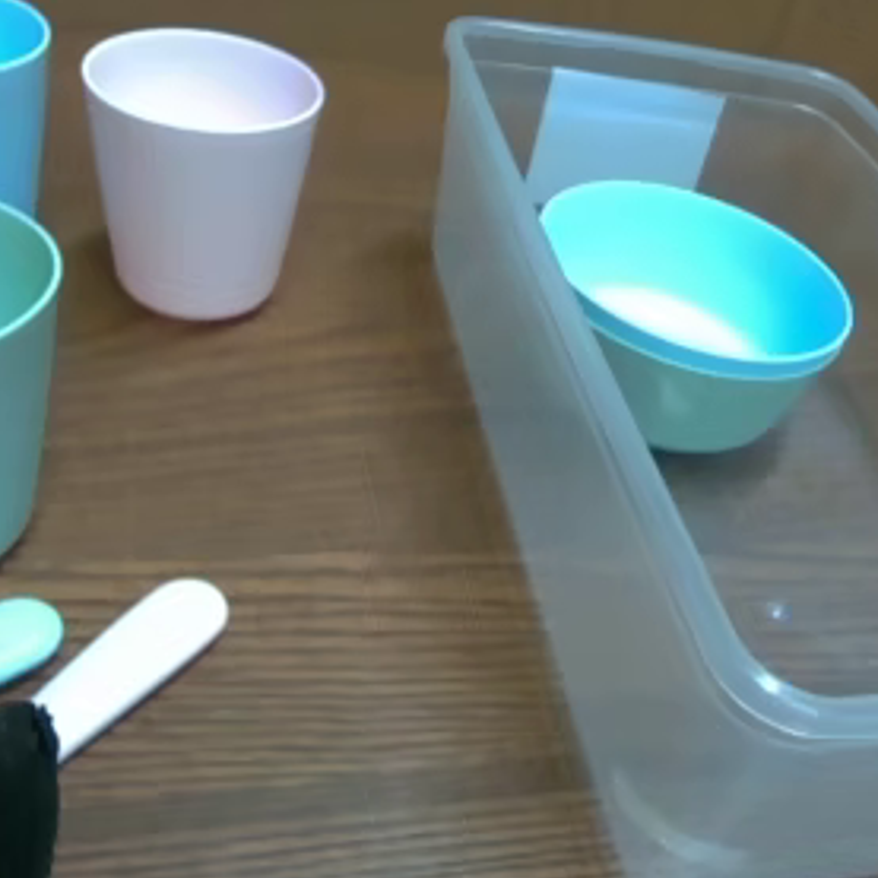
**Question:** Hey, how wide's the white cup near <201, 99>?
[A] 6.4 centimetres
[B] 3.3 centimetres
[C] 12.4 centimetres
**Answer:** [A]

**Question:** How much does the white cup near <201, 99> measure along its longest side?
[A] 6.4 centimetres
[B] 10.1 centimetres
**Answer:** [B]

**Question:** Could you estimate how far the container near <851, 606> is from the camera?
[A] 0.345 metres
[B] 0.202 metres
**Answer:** [A]

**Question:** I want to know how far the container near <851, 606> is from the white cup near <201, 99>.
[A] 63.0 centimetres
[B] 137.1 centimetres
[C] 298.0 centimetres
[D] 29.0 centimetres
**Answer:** [D]

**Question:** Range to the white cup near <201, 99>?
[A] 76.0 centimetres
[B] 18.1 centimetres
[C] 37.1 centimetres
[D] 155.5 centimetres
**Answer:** [C]

